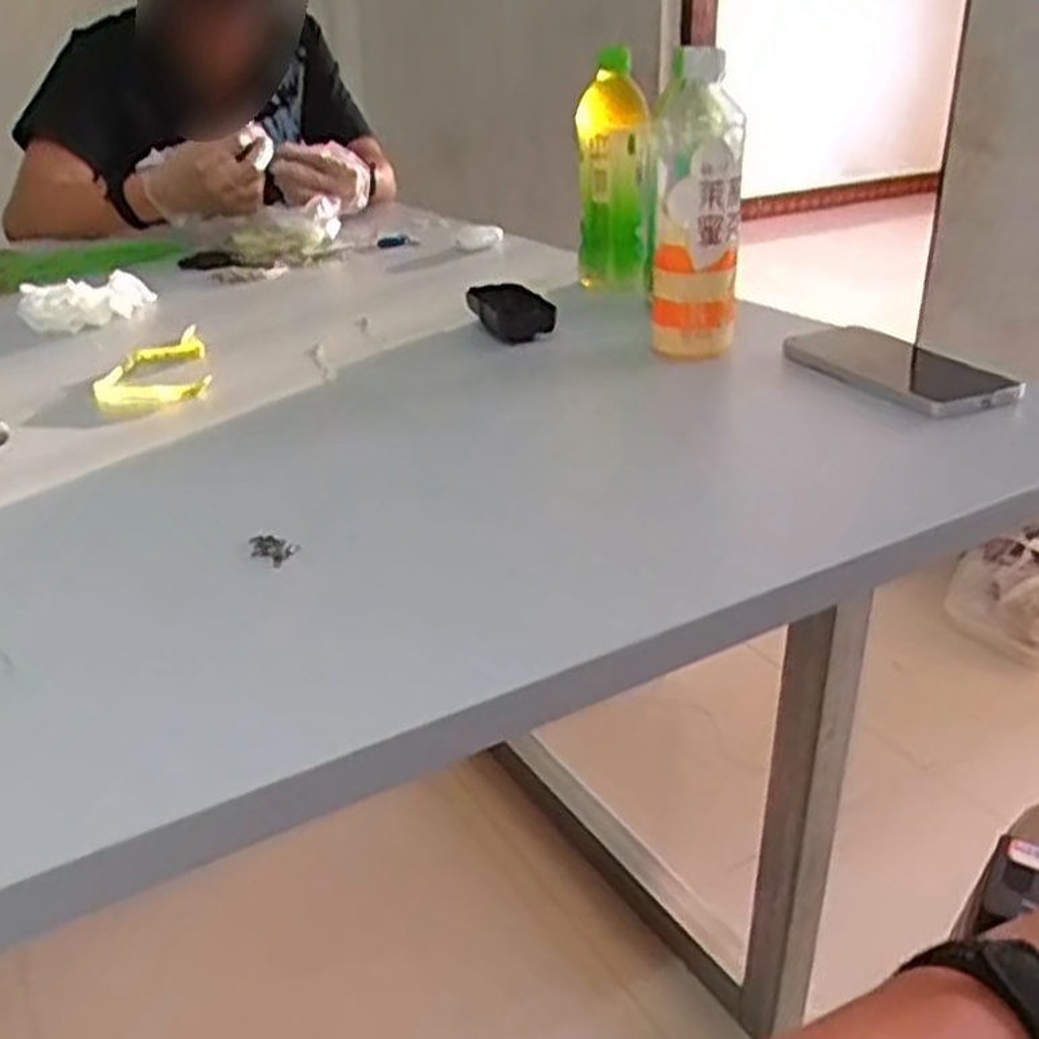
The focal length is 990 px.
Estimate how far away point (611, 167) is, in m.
0.897
